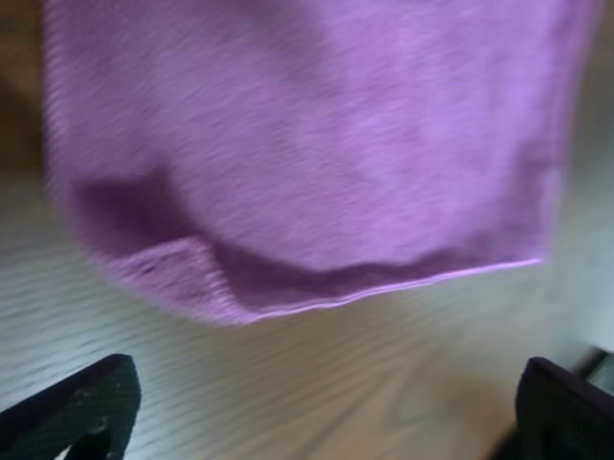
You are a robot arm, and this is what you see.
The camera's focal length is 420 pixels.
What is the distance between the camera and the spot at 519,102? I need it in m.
I'd say 0.271 m.
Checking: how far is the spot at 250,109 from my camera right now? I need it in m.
Somewhere near 0.160 m.
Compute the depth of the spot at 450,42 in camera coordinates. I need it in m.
Around 0.216 m.
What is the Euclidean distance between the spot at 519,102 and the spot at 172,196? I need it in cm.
Roughly 23.7 cm in a straight line.
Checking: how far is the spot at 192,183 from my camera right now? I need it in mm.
154 mm or so.
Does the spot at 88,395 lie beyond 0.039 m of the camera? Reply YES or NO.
YES
